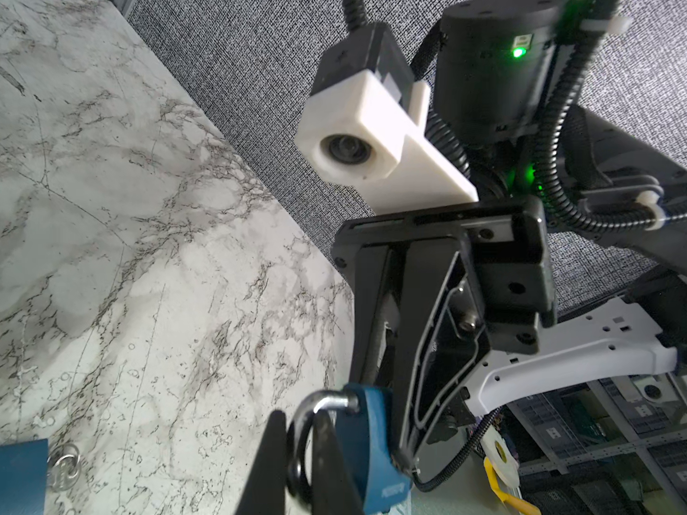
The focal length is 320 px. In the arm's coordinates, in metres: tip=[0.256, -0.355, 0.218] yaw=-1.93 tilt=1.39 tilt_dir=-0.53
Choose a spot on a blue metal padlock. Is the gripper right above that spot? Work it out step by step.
Blue metal padlock: at (383, 486)
Where the gripper would land: (293, 432)
Gap right in the picture ≈ 0.044 m
Gap up in the picture ≈ -0.005 m
Picture right, in the arm's axes = (cos(yaw), sin(yaw)) = (cos(-1.93), sin(-1.93)) = (-0.352, -0.936)
Picture up, in the arm's axes = (-sin(yaw), cos(yaw)) = (0.936, -0.352)
Move = gap right × picture right + gap up × picture up = 0.044 × (-0.352, -0.936) + (-0.005) × (0.936, -0.352) = (-0.020, -0.039) m
Goal = tip + move = (0.256, -0.355) + (-0.020, -0.039) = (0.236, -0.394) m
Length of the move = √((-0.020)² + (-0.039)²) = 0.044 m
Lined up (within 0.02 m)? 0.044 ≥ 0.02, so no
